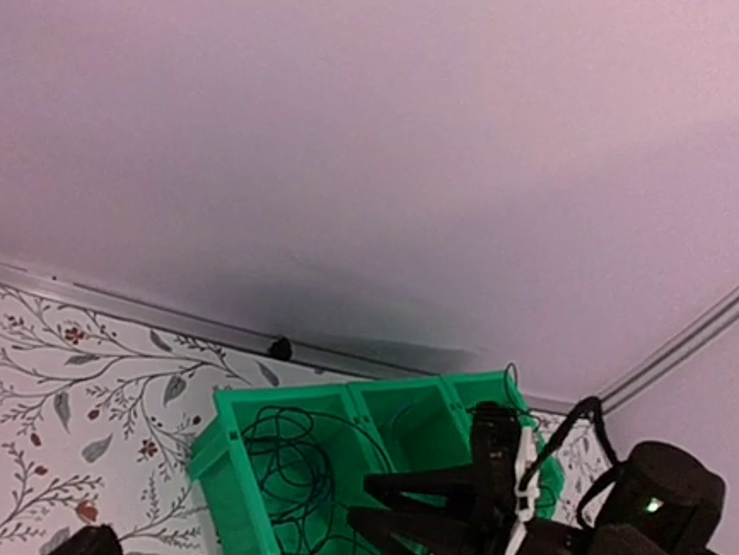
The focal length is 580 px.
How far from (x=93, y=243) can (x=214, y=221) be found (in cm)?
10.7

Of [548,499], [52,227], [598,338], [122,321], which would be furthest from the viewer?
[598,338]

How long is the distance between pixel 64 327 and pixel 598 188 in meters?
0.48

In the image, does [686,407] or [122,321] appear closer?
[122,321]

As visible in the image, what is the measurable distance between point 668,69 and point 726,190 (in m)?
0.21

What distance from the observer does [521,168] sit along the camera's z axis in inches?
18.76

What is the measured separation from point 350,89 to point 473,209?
0.17 metres

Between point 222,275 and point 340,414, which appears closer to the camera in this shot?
point 340,414

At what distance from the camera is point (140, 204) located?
1.406 feet

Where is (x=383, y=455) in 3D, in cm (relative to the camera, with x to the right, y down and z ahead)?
(1.1, 13.8, 43.9)

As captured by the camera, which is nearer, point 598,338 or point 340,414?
point 340,414

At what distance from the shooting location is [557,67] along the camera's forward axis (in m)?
0.40

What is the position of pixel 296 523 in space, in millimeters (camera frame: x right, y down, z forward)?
(-58, 198, 438)

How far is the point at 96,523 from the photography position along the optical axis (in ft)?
1.13

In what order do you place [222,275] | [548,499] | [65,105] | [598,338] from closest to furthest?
1. [65,105]
2. [222,275]
3. [548,499]
4. [598,338]

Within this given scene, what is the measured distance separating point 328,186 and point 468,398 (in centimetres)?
28.0

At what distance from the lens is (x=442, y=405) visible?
0.53 m

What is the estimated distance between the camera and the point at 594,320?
69.9 centimetres

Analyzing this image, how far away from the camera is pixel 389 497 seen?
1.263 feet

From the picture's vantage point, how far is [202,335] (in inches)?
20.97

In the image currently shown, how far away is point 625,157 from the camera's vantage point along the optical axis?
0.49m

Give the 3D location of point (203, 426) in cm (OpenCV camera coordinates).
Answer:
(-13.5, 12.2, 45.3)

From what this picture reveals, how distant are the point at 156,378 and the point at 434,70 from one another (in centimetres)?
32.4
